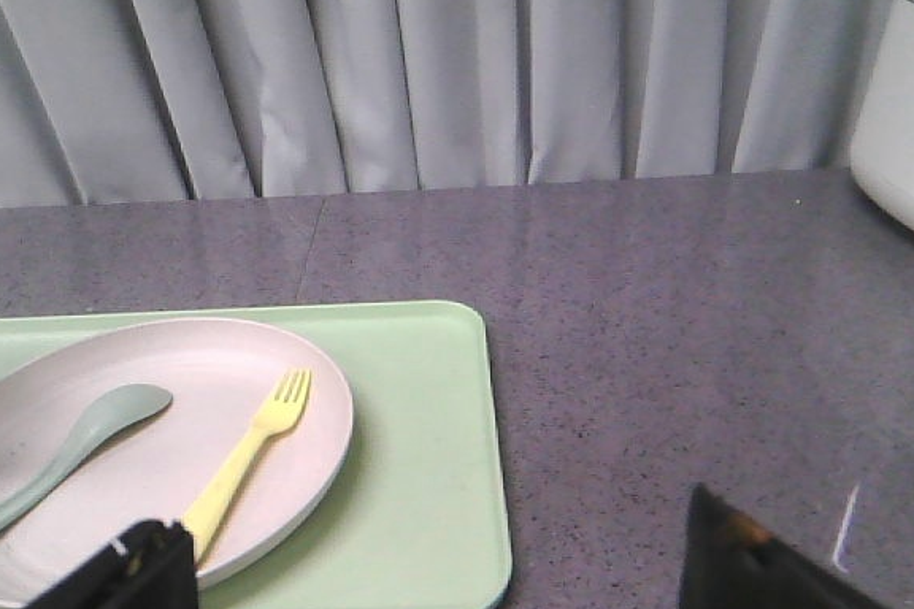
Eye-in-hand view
Q: how far are the fingertips from the pale yellow fork at pixel x=280, y=413?
Answer: Close to 34.7 cm.
What's the camera depth reading for the grey-green spoon at pixel x=127, y=405?
Answer: The grey-green spoon at pixel x=127, y=405 sits about 45.4 cm away.
Which is in closer range of the fingertips, the light green rectangular tray at pixel x=402, y=552 or the plate at pixel x=219, y=365?
Answer: I'd say the light green rectangular tray.
